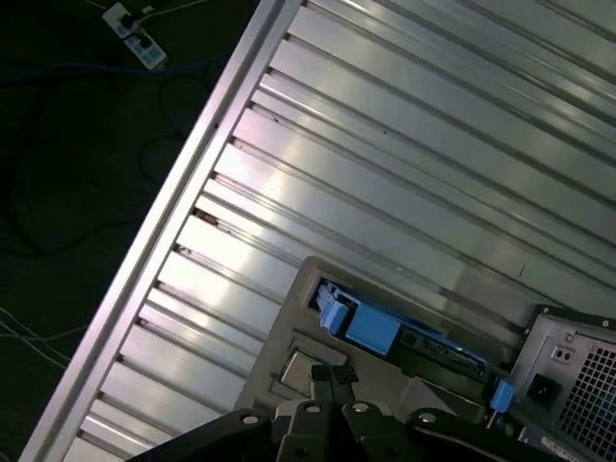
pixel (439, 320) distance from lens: 374 millimetres
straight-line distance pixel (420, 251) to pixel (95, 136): 1157 millimetres
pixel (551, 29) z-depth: 397 millimetres
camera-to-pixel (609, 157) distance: 393 millimetres
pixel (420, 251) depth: 382 millimetres
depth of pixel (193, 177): 377 millimetres
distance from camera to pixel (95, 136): 1182 millimetres
